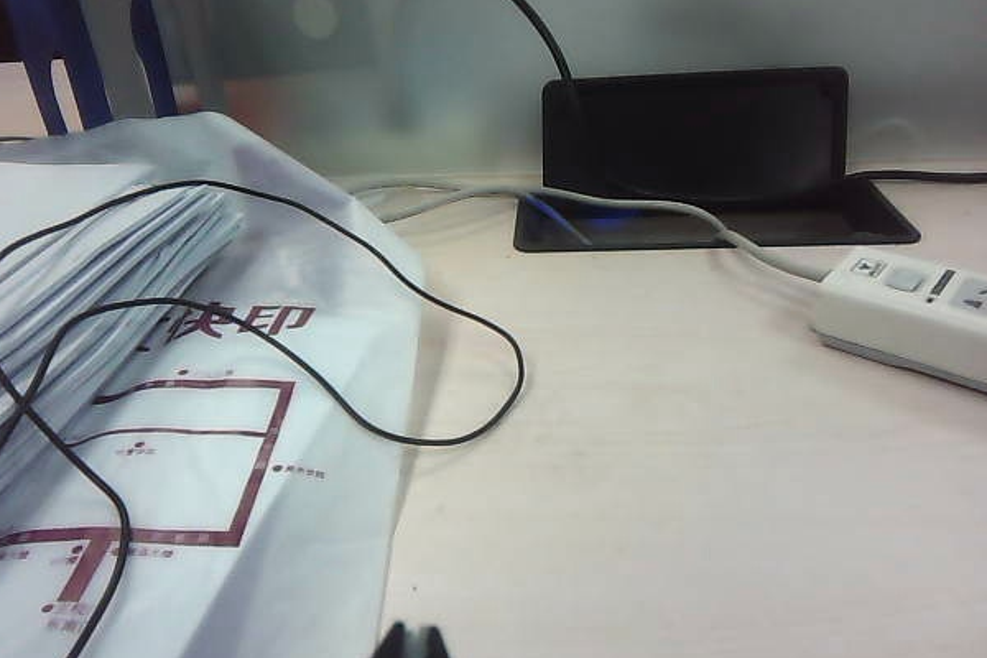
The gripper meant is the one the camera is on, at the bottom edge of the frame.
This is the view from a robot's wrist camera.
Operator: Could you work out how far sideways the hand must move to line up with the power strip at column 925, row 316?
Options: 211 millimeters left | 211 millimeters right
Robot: 211 millimeters right
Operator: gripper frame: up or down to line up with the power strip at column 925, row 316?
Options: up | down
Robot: down
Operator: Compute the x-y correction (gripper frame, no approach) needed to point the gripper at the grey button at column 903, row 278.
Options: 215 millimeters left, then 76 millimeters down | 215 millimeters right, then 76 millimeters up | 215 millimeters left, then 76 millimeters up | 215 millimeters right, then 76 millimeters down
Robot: 215 millimeters right, then 76 millimeters down
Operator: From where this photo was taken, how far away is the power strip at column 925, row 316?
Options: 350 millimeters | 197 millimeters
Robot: 350 millimeters
